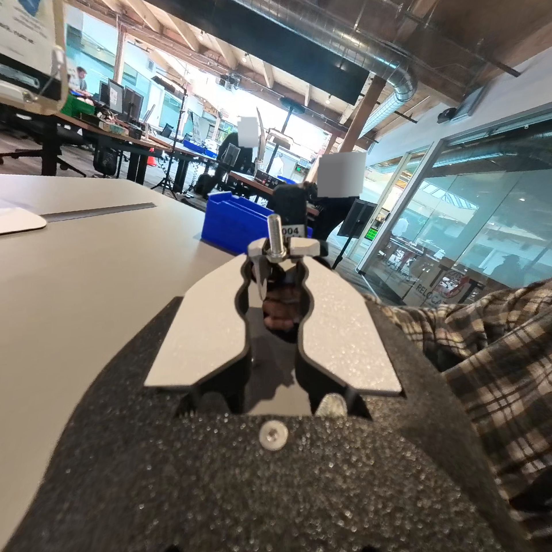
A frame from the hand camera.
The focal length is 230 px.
the spot at x=125, y=200 camera range	56.8 cm.
depth at the spot at x=140, y=315	26.2 cm.
the spot at x=511, y=134 vs the spot at x=423, y=346 closest	The spot at x=423, y=346.
